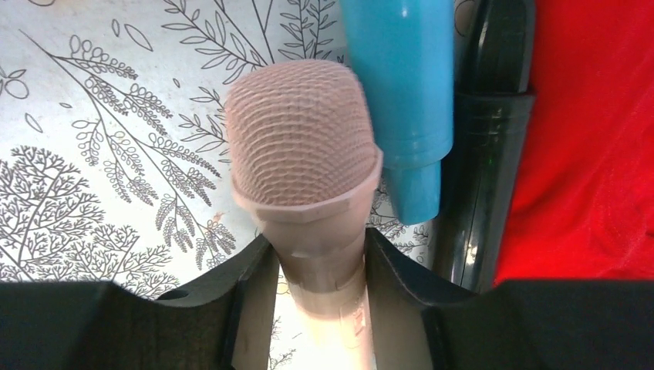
Compare the black microphone at [490, 139] with the peach-pink microphone at [301, 147]: which one is closer to the camera? Answer in a sentence. The peach-pink microphone is nearer the lens.
Quick one: depth of the light blue microphone at [405, 92]? Tell me briefly. Roughly 4.0 inches from the viewpoint.
What's the distance to the point at [82, 51] from the camera position? Tell me briefly. About 3.9 inches from the camera.
distance the black microphone at [490, 139] and the peach-pink microphone at [301, 147]
Tell me briefly. ~2.8 inches
How far off is the point at [99, 19] from whoever took this picture? Answer in a sentence. I'd say 3.8 inches.
Can you tell me which is farther away, the point at [388, 23] or the point at [123, 217]? Answer in a sentence. The farther one is the point at [123, 217].
